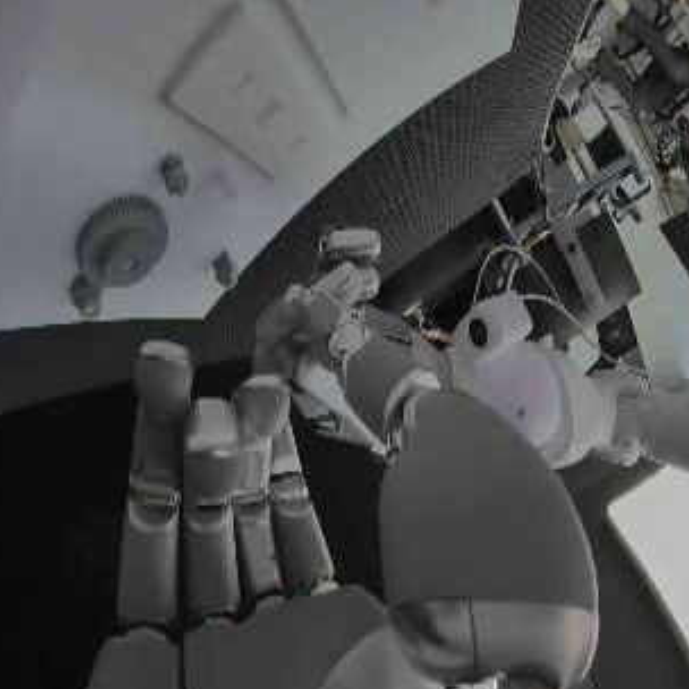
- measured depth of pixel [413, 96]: 8.8 inches
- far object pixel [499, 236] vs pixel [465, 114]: Pixel [499, 236]
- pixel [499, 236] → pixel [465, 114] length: 43.5 inches
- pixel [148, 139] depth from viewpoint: 5.3 inches
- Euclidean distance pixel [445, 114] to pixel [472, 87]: 1.4 inches
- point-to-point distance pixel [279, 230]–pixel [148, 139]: 6.4 inches
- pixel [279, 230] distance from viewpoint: 11.5 inches
